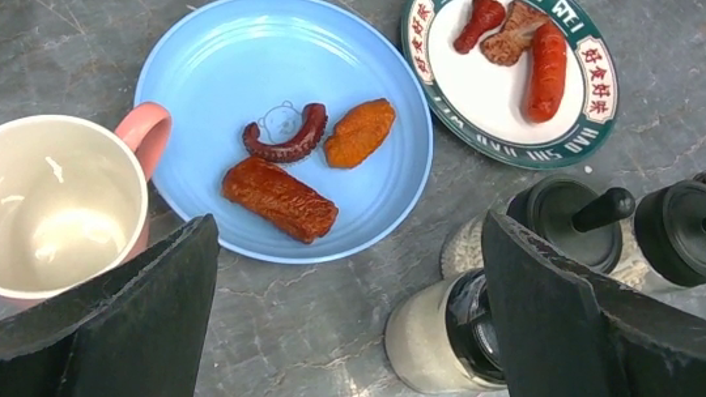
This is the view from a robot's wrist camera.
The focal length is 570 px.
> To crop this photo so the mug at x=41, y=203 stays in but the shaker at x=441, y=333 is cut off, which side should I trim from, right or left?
Right.
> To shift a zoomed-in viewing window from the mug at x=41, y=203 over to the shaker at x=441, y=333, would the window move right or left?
Right.
